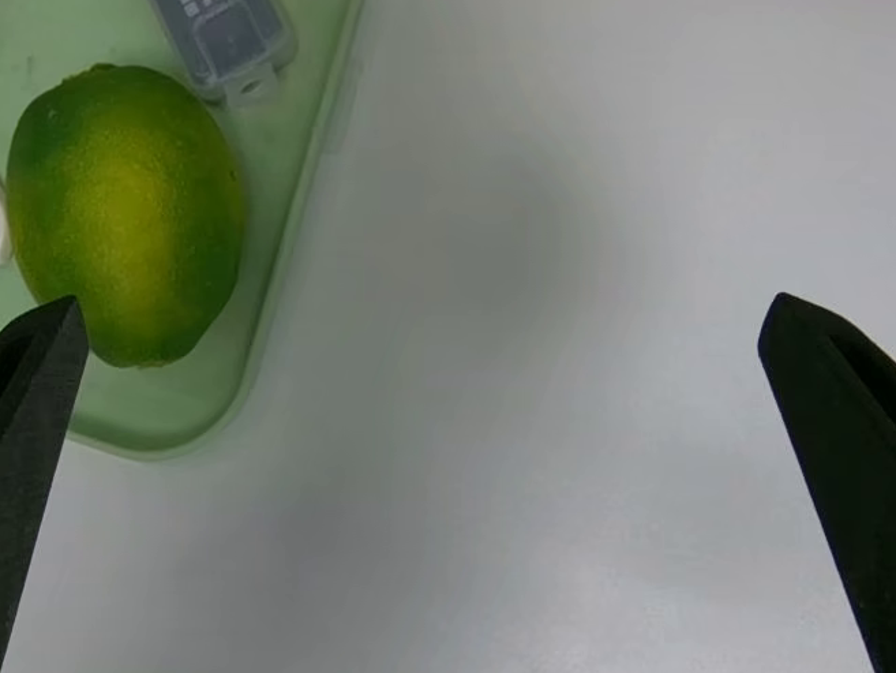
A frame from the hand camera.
the fruit width across ... 6.3 cm
